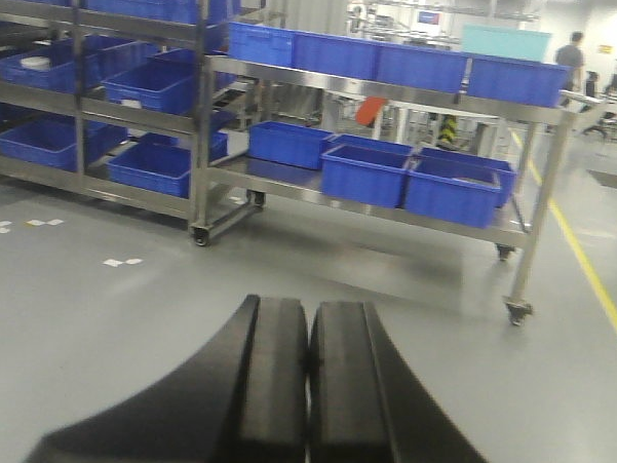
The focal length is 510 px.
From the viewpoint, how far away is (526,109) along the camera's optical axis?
72.35 inches

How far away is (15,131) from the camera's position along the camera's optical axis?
2637 millimetres

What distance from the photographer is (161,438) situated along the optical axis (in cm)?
6.3

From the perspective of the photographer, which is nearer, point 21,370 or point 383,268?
point 21,370

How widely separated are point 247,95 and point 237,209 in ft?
2.02

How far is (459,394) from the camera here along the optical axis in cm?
165.4

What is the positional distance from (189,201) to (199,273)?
1.212ft

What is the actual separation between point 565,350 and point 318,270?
1.03 m

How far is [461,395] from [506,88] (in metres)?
1.11

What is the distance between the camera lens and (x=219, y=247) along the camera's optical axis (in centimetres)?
241.2

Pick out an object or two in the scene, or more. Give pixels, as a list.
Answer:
- person [571, 55]

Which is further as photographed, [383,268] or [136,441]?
[383,268]

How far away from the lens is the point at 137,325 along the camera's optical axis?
1.78m

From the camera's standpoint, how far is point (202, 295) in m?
2.02

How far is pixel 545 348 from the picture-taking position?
1.98 m

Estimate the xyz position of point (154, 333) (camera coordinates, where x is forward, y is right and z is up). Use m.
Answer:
(1.749, -0.526, -0.347)

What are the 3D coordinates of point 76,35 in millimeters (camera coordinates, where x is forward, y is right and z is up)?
(2263, -1047, 886)

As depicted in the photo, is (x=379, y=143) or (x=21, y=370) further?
(x=379, y=143)
